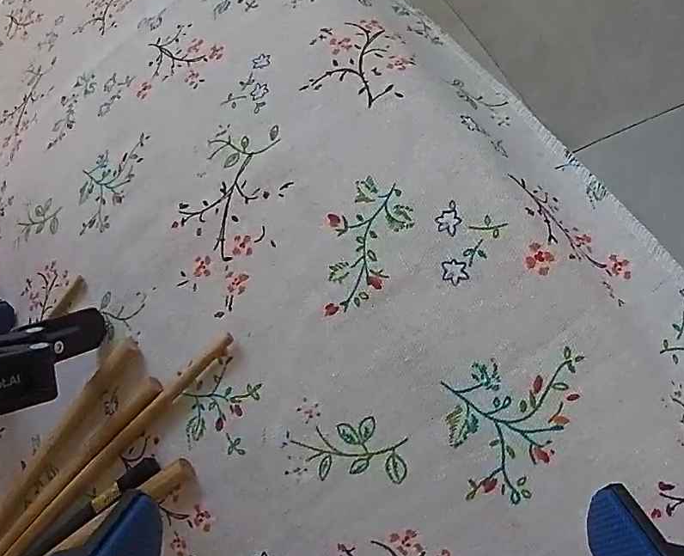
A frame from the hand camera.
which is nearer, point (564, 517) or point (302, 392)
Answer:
point (564, 517)
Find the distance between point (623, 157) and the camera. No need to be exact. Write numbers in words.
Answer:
four hundred thirty millimetres
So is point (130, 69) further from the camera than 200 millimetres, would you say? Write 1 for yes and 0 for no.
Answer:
1
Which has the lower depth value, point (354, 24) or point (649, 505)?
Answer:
point (649, 505)
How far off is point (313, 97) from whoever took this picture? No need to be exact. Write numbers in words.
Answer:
two hundred twenty-one millimetres
